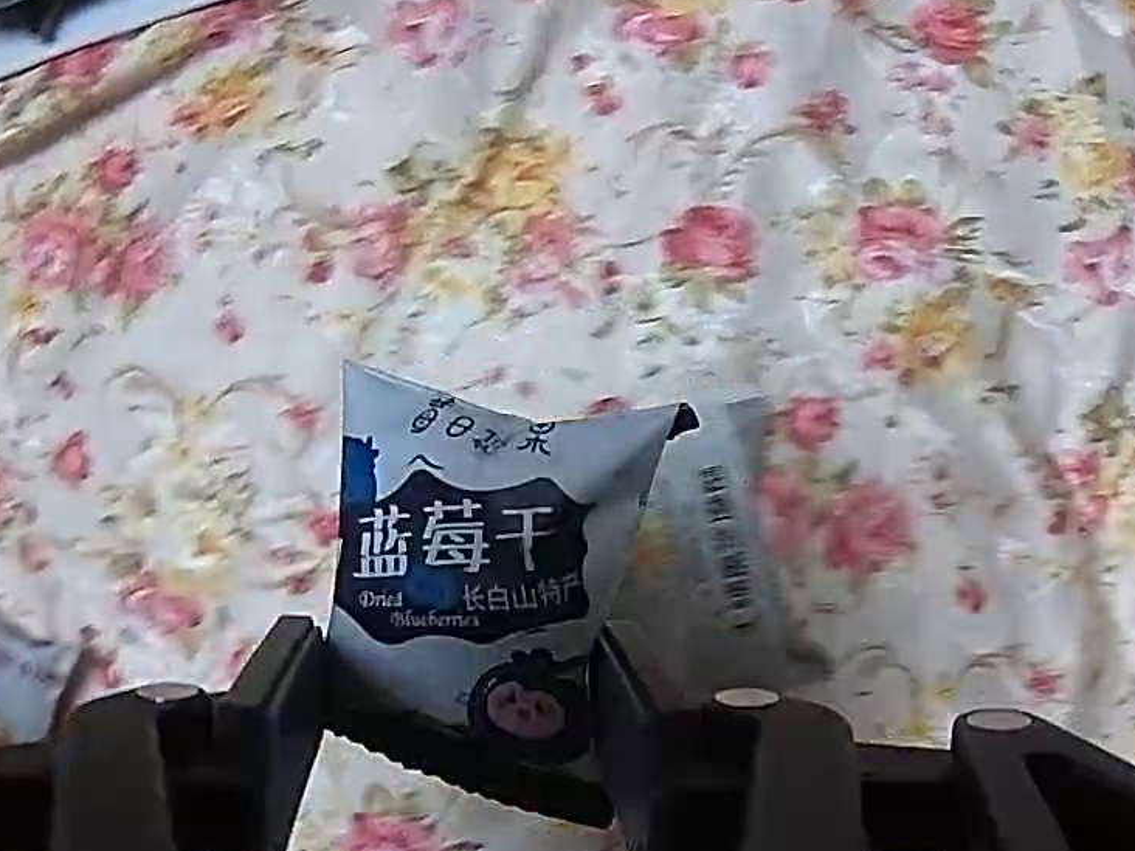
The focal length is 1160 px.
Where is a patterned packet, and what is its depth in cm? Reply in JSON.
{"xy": [486, 527], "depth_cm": 13.6}
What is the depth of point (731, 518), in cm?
29.3
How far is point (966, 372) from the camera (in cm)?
30.5
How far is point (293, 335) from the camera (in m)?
0.338
